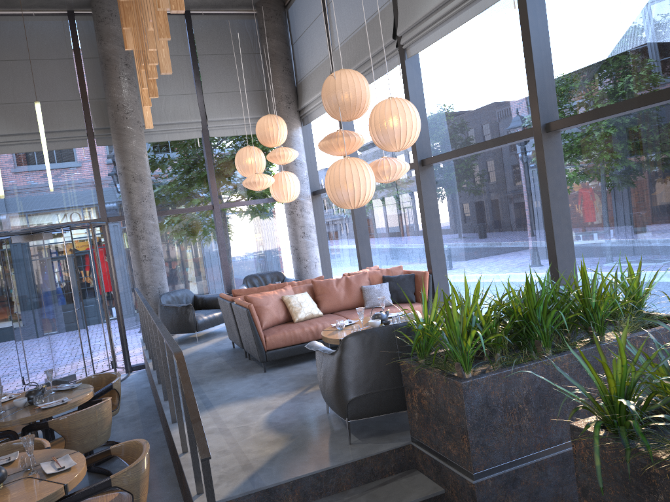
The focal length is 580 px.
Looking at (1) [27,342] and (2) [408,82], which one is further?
(1) [27,342]

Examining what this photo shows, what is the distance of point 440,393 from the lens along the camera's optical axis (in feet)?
10.9

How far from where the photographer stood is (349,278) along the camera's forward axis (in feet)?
22.9

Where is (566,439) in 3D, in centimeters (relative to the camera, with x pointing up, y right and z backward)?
(-108, 133, -333)

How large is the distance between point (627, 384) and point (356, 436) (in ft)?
6.92

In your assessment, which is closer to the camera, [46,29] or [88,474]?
[88,474]

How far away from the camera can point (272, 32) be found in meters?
9.86

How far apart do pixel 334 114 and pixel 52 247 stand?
5.54 metres

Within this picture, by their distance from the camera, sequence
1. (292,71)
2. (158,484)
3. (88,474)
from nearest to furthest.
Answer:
(158,484)
(88,474)
(292,71)

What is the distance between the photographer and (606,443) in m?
2.18

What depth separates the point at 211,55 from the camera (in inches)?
395

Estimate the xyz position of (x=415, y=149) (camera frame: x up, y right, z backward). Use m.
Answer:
(1.18, 0.93, -6.74)

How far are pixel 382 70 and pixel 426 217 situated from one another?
200 cm

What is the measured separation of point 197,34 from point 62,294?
486 cm

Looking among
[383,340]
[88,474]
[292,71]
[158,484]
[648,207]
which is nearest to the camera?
[383,340]

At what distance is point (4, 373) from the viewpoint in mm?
8522

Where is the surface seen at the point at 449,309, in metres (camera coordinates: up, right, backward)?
(-0.32, 0.63, -3.19)

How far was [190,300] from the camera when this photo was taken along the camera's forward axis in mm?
9163

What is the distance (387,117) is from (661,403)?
3400 millimetres

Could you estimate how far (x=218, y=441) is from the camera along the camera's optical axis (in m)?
4.25

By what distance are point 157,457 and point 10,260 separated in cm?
482

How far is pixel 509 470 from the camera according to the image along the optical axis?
319 centimetres

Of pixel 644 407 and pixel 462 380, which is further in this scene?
pixel 462 380
